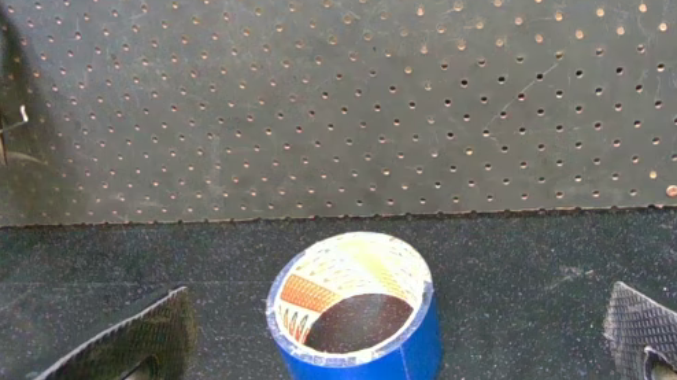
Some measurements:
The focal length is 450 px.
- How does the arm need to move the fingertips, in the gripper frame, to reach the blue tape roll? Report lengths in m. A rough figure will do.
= left 0.01; down 0.11; forward 0.06
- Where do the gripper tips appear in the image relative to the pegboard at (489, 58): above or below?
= below
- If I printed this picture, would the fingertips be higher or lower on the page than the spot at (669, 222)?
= lower
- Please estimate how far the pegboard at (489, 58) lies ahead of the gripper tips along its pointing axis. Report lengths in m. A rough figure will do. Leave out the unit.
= 0.22
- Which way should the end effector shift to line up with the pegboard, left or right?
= right
